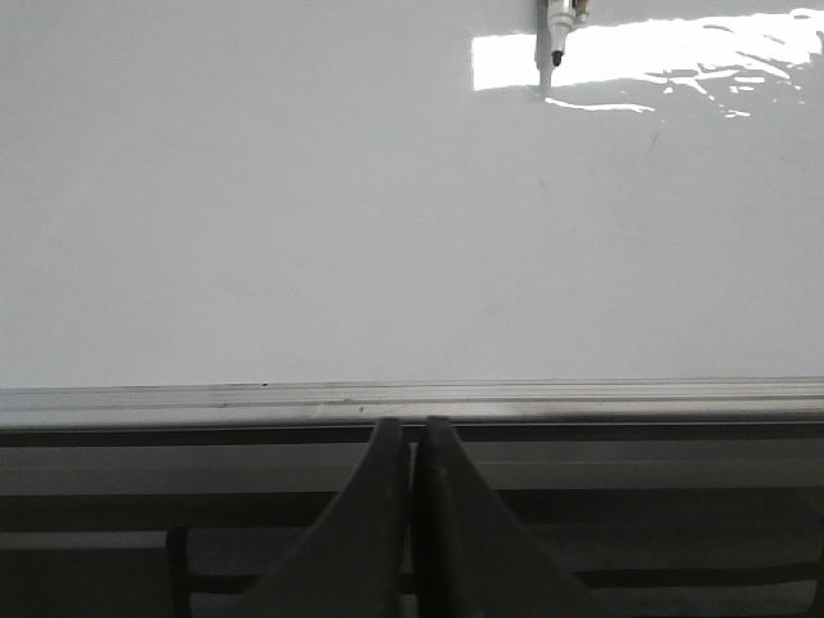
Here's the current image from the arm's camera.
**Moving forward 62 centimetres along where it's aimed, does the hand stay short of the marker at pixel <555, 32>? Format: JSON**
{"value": false}

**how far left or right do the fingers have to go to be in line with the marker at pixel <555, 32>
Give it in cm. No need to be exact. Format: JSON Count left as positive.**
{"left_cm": -8}

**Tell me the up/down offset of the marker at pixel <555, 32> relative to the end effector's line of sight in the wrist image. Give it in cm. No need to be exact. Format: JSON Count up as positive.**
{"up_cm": 8}

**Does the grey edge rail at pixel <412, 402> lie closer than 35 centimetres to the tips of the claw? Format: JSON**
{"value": true}

